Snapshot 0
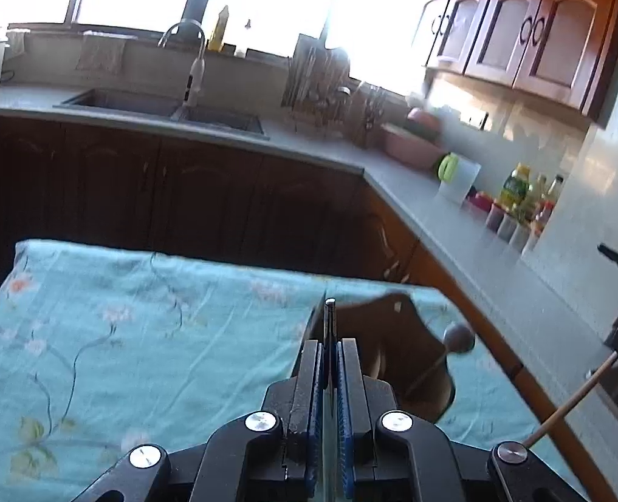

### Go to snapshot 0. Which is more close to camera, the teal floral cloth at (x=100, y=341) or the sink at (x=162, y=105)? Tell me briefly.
The teal floral cloth, it seems.

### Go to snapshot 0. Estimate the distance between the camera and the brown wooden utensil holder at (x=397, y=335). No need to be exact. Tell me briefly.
Looks like 34 cm.

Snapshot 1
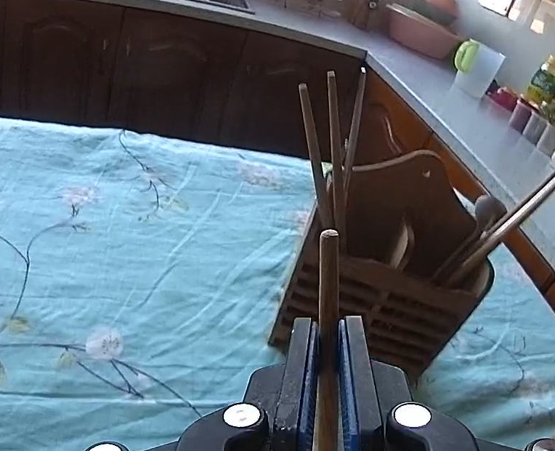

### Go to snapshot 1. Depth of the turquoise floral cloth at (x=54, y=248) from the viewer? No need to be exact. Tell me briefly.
I'd say 38 cm.

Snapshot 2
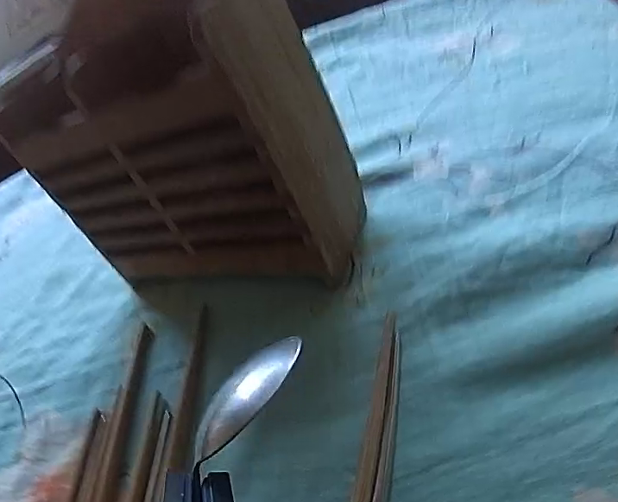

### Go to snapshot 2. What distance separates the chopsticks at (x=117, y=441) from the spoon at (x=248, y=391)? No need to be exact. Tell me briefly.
I get 14 cm.

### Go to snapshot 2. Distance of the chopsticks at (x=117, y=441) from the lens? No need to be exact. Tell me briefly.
It's about 22 cm away.

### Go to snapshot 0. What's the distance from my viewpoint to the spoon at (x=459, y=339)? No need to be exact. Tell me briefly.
Its depth is about 34 cm.

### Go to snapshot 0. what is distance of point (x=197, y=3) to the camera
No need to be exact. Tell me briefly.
Estimated at 147 cm.

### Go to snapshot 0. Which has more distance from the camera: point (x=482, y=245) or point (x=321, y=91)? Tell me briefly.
Point (x=321, y=91), it's more distant.

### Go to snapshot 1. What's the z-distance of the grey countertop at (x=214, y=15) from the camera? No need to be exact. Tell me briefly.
Looks like 112 cm.

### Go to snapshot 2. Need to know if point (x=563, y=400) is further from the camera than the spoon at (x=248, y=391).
yes

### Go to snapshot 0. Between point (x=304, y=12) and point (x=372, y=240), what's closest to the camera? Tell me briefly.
Point (x=372, y=240) is closest.

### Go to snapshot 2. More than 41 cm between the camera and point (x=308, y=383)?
no

